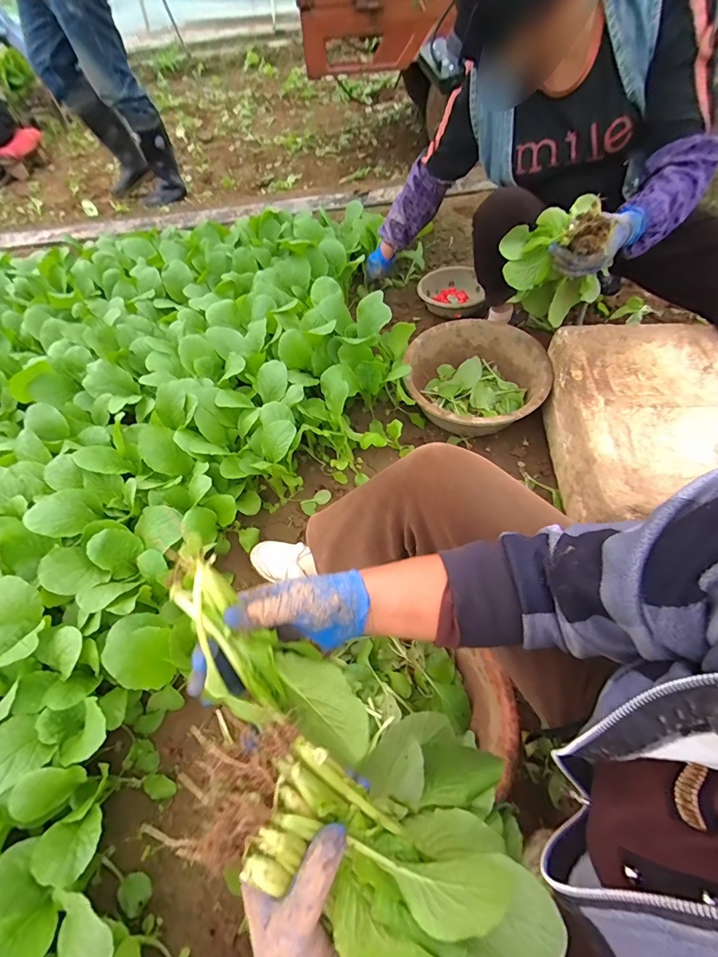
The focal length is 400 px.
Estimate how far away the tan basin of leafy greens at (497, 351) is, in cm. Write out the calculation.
Endpoints: (404, 380), (552, 380)
Actual span ≈ 37.9 cm
Span in the image = 552 - 404 = 148 px
Depth = focal length * actual span / span in the image = 400 * 37.9 / 148 = 102.4 cm
